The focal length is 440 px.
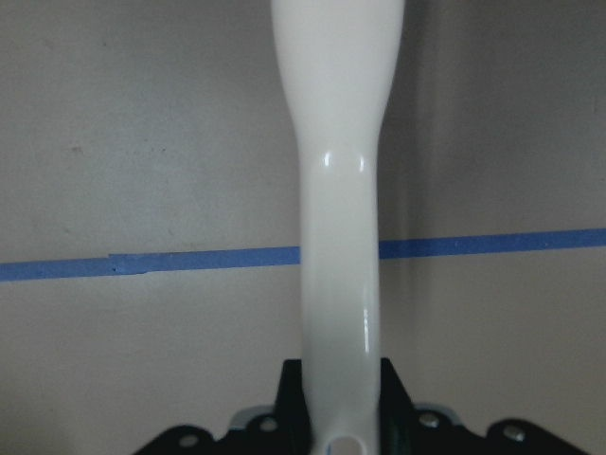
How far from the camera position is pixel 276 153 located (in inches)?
7.97

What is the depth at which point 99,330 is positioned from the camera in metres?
0.23

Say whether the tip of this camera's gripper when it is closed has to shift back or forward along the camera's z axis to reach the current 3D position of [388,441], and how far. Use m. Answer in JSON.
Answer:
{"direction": "back", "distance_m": 0.031}

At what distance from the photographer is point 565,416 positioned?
0.868ft

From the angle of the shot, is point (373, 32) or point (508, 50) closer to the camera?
point (373, 32)

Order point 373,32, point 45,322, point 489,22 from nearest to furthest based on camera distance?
1. point 373,32
2. point 489,22
3. point 45,322

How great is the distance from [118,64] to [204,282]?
108 millimetres

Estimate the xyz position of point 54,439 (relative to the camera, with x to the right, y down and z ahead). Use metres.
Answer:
(-0.146, 0.123, 0.255)

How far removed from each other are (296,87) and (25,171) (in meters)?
0.15

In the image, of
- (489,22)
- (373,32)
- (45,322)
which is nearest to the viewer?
(373,32)

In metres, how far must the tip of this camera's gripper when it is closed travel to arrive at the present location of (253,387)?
0.10

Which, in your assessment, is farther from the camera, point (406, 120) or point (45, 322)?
point (45, 322)

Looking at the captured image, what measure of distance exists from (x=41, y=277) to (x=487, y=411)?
25.8 cm

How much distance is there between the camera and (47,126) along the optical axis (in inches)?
7.65

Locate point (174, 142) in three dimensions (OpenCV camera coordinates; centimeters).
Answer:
(-5.9, -3.9, 19.9)

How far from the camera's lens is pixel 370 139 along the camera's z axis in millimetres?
125

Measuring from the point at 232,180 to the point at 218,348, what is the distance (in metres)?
0.09

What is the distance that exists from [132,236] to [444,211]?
153 millimetres

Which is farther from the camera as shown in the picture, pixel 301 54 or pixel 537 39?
pixel 537 39

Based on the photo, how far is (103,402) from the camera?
9.72 inches

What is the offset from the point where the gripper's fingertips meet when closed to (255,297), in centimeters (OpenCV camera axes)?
(-3.8, -2.2, 6.7)

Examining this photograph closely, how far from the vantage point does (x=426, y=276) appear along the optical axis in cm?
22.8

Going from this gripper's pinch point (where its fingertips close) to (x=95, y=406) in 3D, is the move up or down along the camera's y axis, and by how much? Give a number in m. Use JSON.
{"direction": "down", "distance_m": 0.042}

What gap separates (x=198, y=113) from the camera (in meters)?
0.20

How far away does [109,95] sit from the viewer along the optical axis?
19.1cm

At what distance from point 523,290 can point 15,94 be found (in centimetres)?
26.1

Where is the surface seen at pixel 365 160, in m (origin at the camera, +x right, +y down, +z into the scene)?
(0.017, -0.019, 0.123)
